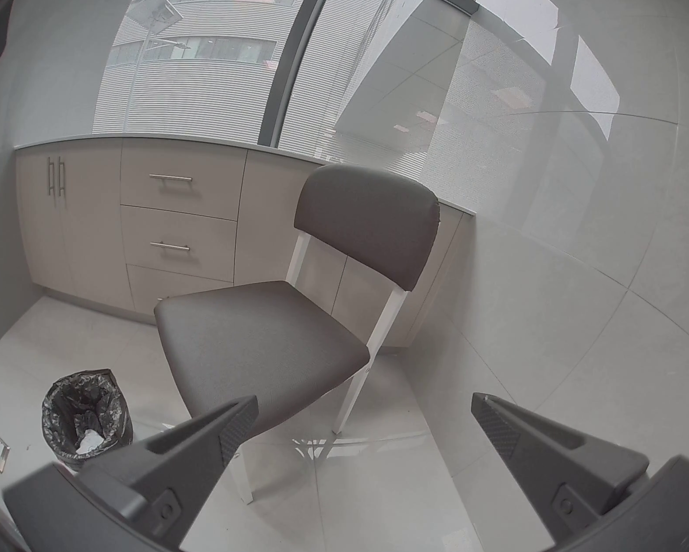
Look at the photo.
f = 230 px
Q1. What depth does the camera see the spot at pixel (353, 113) at? Measure in cm.
A1. about 96.6 centimetres

Q2. what's the gap in depth from the spot at pixel (356, 271) to the spot at pixel (424, 144)
Measure in cm.
A2. about 25.4 centimetres

Q3. Give me the depth of the spot at pixel (186, 231). Measure in cm.
A3. about 66.2 centimetres

